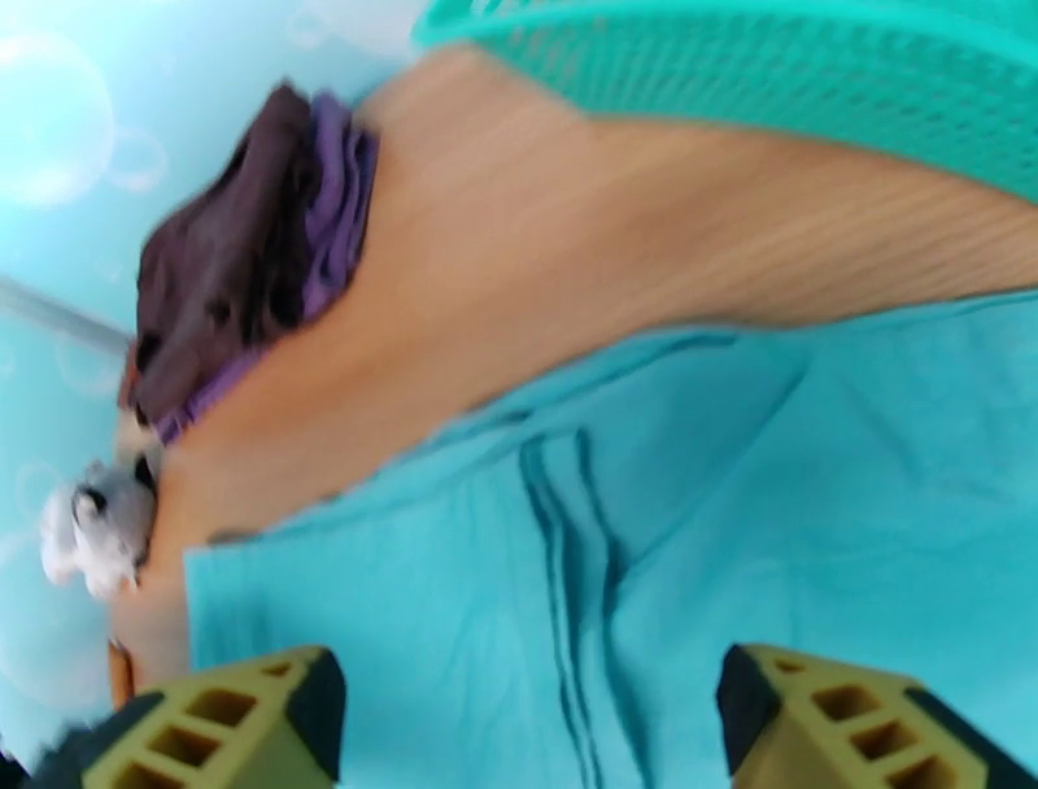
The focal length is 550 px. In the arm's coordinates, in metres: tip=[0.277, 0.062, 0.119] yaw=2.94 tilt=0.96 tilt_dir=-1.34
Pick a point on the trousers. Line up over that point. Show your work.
Trousers: pixel (727, 521)
Spot straight below the gripper: (689, 637)
Offset right in the picture ≈ 0.017 m
Offset up in the picture ≈ 0.038 m
Picture right, in the arm's axes = (cos(yaw), sin(yaw)) = (cos(2.94), sin(2.94)) = (-0.980, 0.200)
Picture up, in the arm's axes = (-sin(yaw), cos(yaw)) = (-0.200, -0.980)
Move = offset right × picture right + offset up × picture up = 0.017 × (-0.980, 0.200) + 0.038 × (-0.200, -0.980) = (-0.024, -0.034) m
Target = tip + move = (0.277, 0.062) + (-0.024, -0.034) = (0.253, 0.028) m
Length of the move = √((-0.024)² + (-0.034)²) = 0.042 m
Lined up already (within 0.02 m)? 0.042 ≥ 0.02, so no
